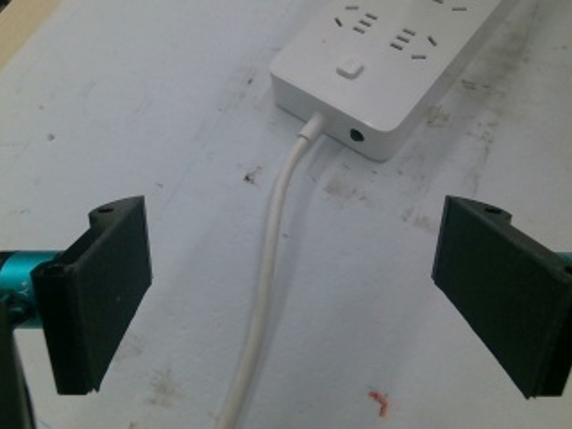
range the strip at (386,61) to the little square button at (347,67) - 22 mm.
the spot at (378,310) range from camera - 191 mm.
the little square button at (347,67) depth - 217 mm.
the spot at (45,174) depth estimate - 252 mm.
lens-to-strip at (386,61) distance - 218 mm.
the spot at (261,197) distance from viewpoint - 225 mm.
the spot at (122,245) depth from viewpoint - 86 mm.
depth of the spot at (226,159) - 239 mm.
